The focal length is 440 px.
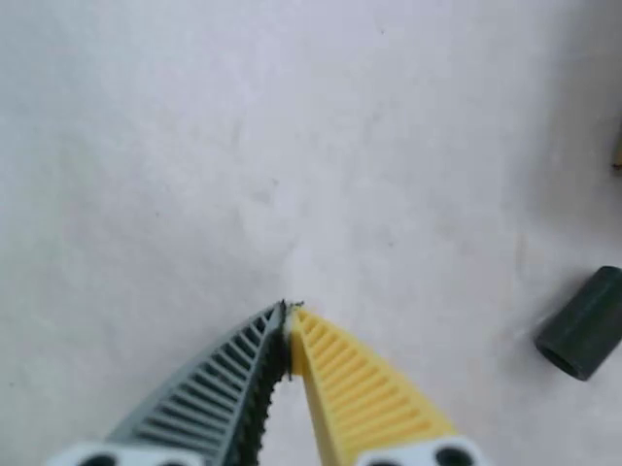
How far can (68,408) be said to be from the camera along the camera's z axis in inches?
5.46

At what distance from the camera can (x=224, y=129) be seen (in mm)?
151

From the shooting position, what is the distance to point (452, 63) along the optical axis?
0.16m

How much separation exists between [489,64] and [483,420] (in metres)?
0.12

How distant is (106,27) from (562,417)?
204 millimetres

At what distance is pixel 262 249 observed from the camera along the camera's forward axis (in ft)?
0.48

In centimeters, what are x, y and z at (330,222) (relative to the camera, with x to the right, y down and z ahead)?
(0.6, -0.4, 14.9)

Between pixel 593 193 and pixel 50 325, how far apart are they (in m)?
0.19

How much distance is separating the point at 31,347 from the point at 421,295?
12.7 cm

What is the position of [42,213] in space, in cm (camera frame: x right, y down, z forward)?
(-8.9, -0.7, 14.5)

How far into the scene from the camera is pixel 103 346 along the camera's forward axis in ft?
0.46

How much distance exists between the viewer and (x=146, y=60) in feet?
0.50

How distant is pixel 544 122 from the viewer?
0.16m

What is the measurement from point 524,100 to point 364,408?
12.5cm

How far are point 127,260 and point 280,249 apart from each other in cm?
5.0

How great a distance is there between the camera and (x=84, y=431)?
0.14 m

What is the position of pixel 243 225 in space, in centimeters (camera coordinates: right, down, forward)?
(-2.3, -0.3, 14.8)

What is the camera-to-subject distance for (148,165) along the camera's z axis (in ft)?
0.49
